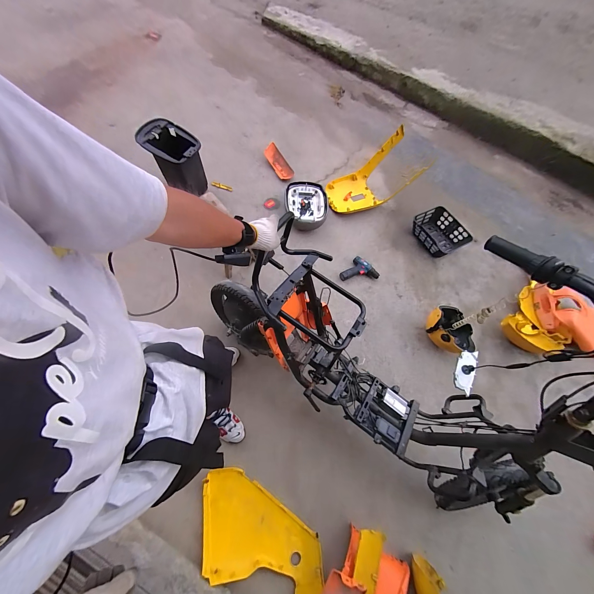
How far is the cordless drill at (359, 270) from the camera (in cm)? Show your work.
Opposite edges: (339, 276), (379, 274)
Actual size ≈ 24.3 cm
Apparent size = √((379 - 339)² + (276 - 274)²) = 40 px
Focal length ≈ 260 px
Distance from the camera = focal length × actual size / apparent size = 260 × 24.3 / 40 = 157.9 cm
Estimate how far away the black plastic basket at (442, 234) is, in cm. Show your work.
Opposite edges: (421, 213), (455, 250)
Actual size ≈ 33.3 cm
Apparent size = √((455 - 421)² + (250 - 213)²) = 50 px
Distance from the camera = focal length × actual size / apparent size = 260 × 33.3 / 50 = 173.2 cm
